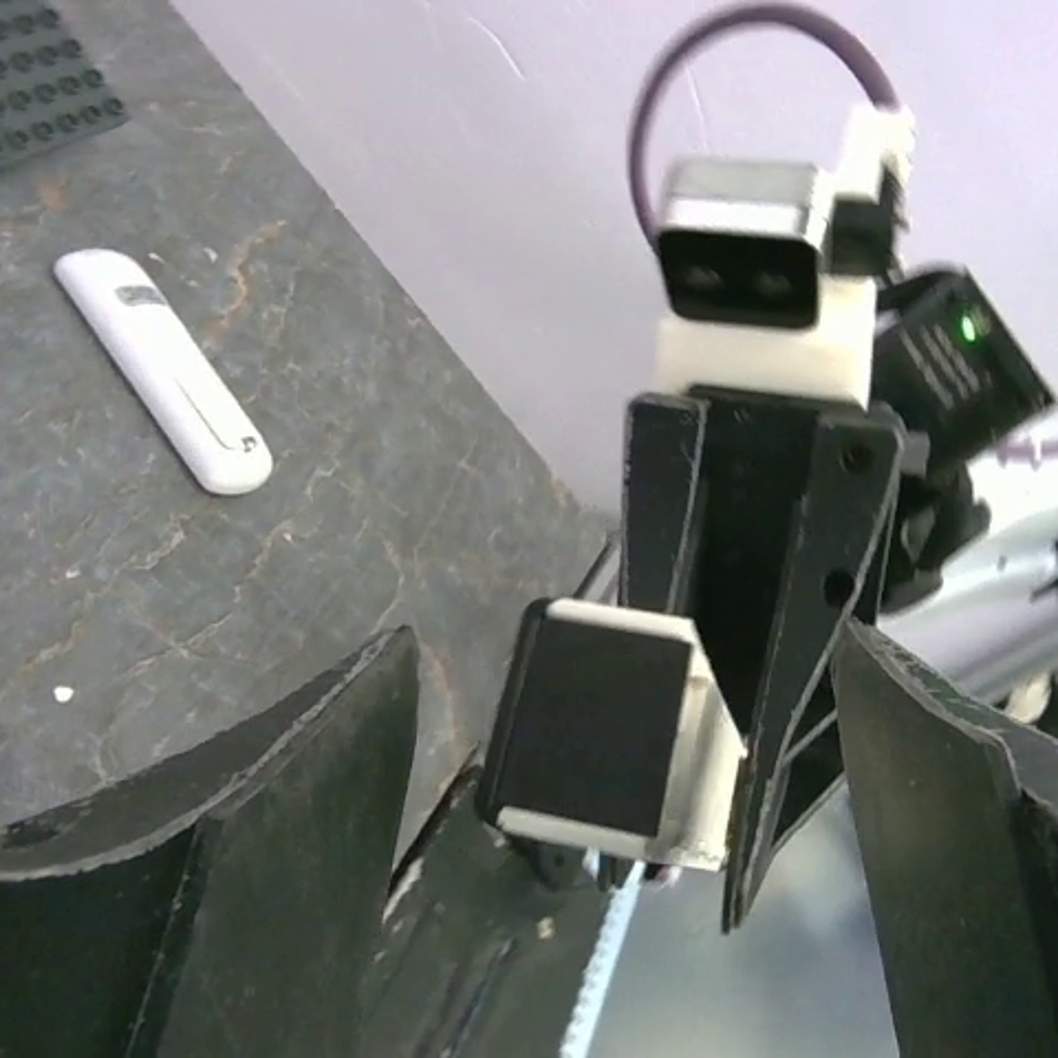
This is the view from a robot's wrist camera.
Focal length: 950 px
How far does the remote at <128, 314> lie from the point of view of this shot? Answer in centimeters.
46.7

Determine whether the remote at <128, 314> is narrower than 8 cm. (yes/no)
yes

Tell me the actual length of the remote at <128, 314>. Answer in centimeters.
14.5

